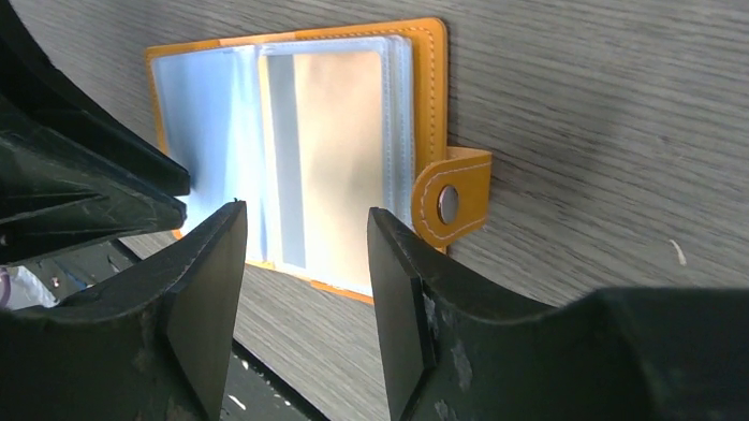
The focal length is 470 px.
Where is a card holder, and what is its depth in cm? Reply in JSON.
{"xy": [269, 106], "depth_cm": 18.5}
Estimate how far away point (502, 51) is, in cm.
13.6
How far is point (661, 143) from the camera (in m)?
0.117
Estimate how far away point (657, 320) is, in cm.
3.2
